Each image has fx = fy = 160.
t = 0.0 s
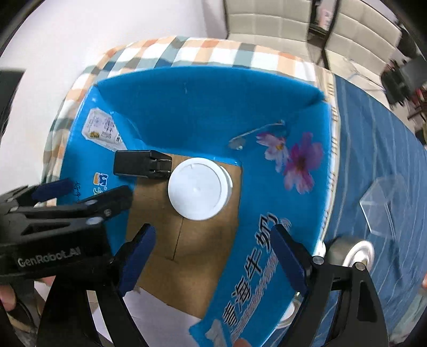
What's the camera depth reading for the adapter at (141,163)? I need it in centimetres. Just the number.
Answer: 15.9
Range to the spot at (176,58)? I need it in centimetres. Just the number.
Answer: 21.7
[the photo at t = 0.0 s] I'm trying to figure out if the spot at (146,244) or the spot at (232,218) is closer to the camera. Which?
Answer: spot at (146,244)
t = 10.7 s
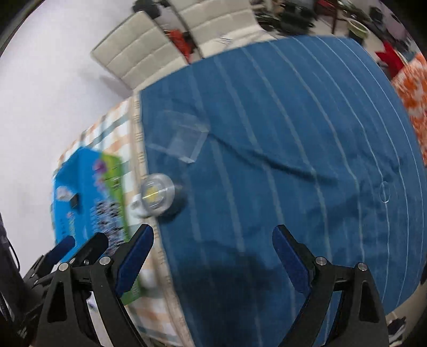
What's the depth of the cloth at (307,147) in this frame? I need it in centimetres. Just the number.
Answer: 20.0
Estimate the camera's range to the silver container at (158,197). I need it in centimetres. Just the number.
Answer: 22.3
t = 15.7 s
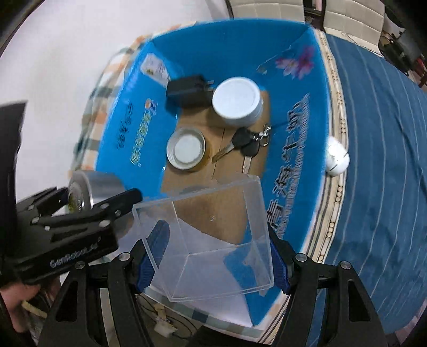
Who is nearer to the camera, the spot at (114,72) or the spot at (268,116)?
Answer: spot at (268,116)
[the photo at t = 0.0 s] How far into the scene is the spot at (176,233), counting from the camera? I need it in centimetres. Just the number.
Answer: 18.4
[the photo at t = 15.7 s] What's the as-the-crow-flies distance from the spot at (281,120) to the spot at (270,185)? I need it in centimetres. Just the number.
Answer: 8.1
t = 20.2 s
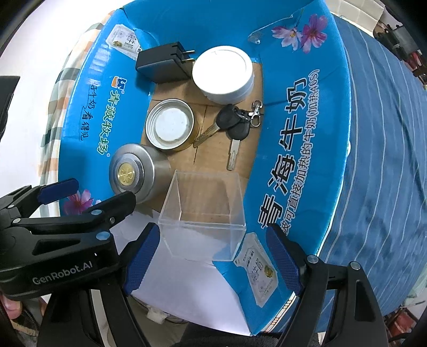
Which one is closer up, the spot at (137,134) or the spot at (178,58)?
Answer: spot at (178,58)
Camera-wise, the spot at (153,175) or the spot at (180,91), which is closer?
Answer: spot at (153,175)
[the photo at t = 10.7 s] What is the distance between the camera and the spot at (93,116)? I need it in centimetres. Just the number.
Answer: 72.0
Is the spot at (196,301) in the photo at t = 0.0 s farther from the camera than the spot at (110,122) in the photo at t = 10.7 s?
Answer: No.
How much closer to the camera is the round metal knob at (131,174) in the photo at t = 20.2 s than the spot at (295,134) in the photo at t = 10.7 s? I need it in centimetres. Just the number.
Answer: 6.5
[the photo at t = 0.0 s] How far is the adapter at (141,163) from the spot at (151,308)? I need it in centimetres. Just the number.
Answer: 22.4
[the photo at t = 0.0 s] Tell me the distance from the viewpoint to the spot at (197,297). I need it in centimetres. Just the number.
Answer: 17.7
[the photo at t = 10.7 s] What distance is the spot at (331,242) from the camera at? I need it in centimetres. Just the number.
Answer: 17.0
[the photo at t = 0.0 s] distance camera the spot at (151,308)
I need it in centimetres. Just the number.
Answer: 19.0
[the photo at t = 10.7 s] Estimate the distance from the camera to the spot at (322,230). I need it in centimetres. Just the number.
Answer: 17.9
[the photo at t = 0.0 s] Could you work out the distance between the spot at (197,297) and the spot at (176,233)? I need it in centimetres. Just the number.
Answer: 9.6
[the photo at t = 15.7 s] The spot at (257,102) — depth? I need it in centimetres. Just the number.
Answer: 16.7
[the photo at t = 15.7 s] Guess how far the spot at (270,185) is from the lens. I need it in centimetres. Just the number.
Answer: 18.0
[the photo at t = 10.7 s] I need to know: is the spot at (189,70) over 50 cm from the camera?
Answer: No.
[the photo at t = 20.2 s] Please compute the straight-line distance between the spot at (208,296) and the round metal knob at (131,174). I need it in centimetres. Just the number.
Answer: 15.2
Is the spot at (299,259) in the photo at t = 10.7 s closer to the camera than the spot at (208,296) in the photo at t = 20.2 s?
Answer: Yes.
